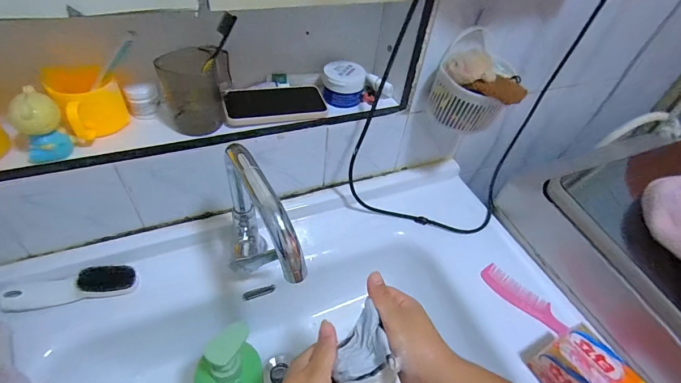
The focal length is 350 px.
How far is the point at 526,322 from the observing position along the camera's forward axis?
20.72 inches

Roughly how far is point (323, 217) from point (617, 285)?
1.501 ft

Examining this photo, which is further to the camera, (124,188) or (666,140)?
(666,140)

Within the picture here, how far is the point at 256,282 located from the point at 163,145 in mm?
256

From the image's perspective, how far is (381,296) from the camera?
0.354 meters

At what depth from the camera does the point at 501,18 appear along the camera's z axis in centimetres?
53.6

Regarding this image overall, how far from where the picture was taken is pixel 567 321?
54.7cm

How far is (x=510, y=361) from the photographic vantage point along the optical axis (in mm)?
501

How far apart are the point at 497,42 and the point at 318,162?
1.142ft

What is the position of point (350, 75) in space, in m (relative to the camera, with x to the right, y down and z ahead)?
(0.016, -0.181, 0.551)

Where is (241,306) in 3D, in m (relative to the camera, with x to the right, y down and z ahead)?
(-0.161, 0.186, 0.570)

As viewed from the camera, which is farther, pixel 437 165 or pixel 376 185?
pixel 437 165

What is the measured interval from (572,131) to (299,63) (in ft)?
1.899

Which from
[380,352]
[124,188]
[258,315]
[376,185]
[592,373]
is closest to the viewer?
[380,352]

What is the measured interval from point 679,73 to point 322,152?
0.895 m

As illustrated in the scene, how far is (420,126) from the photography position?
0.634 meters

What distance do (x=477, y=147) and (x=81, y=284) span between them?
762mm

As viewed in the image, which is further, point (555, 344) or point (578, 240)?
point (578, 240)

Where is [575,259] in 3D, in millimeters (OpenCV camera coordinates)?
(367, 106, 549)

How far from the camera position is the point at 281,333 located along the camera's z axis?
59.0 centimetres

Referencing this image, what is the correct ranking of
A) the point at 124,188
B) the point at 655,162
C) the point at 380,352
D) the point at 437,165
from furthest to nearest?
the point at 655,162
the point at 437,165
the point at 124,188
the point at 380,352

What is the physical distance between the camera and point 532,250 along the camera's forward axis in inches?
24.07

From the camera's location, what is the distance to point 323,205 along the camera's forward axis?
25.40 inches
